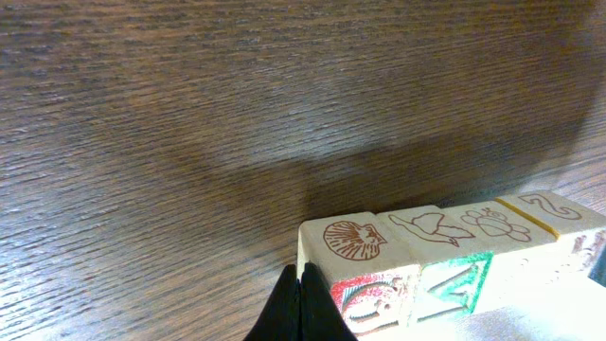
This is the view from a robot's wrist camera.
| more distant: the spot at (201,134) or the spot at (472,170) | spot at (472,170) |
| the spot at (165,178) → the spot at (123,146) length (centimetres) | 1.4 |
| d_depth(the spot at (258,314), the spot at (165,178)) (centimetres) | 3.5 |
